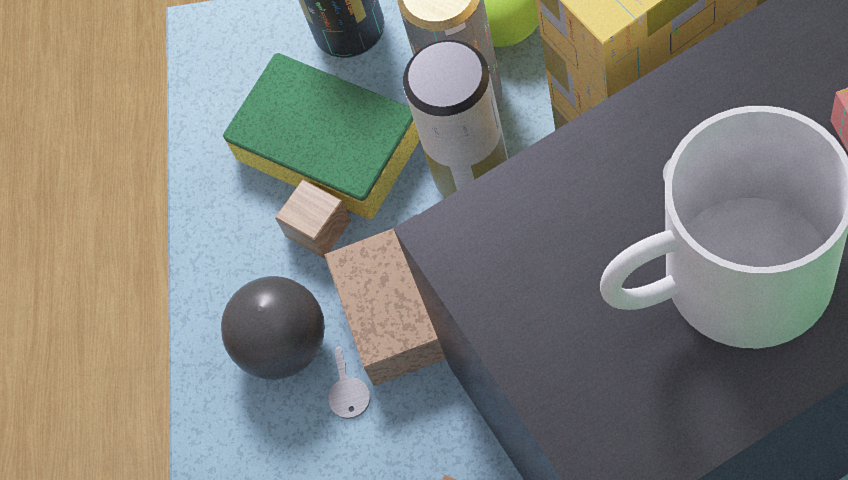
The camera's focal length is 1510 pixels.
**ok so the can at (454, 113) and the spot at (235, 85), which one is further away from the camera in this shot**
the spot at (235, 85)

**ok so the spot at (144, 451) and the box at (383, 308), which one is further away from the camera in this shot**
the spot at (144, 451)

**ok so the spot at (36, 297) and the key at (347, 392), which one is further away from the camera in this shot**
the spot at (36, 297)

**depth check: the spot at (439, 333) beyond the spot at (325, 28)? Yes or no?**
no

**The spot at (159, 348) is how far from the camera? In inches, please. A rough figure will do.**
81in

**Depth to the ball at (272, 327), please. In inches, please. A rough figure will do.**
37in

